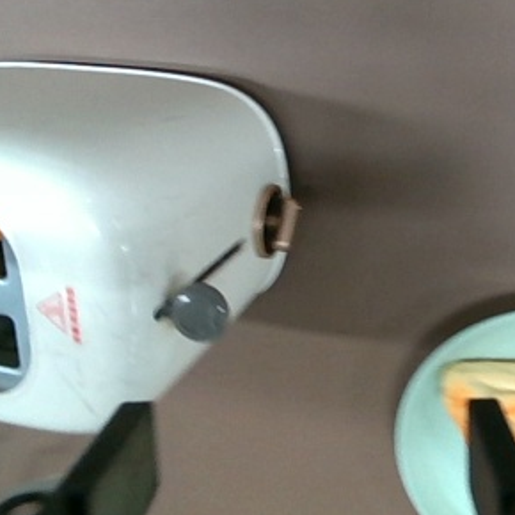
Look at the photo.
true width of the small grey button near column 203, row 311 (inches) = 1.0
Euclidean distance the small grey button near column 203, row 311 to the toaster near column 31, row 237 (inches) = 2.7
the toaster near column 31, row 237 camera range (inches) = 10.0
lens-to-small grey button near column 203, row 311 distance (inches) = 10.4
